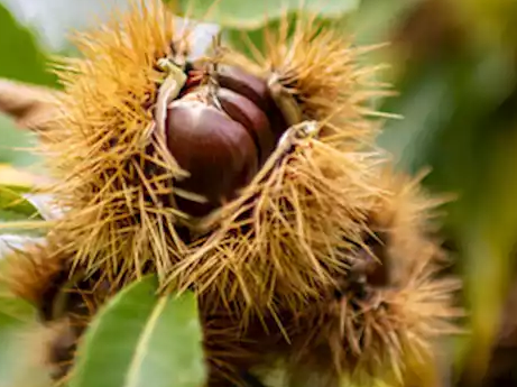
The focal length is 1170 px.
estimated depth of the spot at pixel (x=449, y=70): 13 in
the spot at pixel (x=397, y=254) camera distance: 8 in
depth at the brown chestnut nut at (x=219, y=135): 8 in
